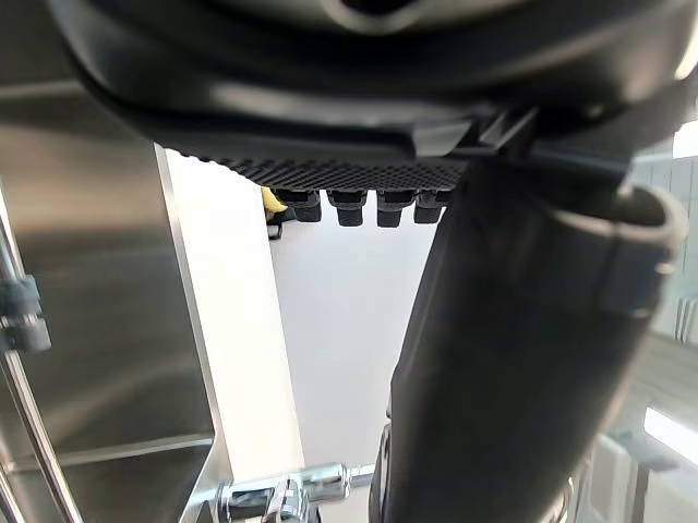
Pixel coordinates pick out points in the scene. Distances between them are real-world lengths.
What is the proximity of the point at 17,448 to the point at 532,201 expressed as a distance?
1.438 feet

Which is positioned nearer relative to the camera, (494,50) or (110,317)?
(494,50)

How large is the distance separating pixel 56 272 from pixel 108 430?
0.156 meters

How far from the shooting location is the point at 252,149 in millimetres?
54

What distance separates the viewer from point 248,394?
56.1 cm

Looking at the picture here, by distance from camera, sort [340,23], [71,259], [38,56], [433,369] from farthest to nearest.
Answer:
[71,259] > [38,56] > [433,369] > [340,23]

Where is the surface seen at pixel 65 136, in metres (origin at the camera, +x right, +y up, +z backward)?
(-0.244, 0.117, -0.263)

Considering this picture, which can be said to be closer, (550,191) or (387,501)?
(550,191)

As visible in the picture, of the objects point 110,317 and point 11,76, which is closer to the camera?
point 11,76

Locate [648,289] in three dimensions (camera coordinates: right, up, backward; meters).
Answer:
(0.039, -0.001, -0.044)

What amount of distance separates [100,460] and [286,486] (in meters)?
0.181

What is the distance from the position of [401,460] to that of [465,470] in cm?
1.4

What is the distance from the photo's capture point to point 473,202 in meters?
0.050

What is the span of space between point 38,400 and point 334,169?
0.385 meters

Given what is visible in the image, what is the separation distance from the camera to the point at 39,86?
0.792 feet

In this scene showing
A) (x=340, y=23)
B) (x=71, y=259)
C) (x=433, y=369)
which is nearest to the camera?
(x=340, y=23)

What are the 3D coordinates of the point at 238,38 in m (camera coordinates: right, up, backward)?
(-0.015, 0.028, -0.038)

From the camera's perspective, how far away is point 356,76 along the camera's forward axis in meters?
0.042

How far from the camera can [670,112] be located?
0.146 feet

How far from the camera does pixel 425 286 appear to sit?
6.0 cm

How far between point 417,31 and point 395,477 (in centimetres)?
8.1

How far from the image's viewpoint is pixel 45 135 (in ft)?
0.845

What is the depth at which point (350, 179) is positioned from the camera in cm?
7.0
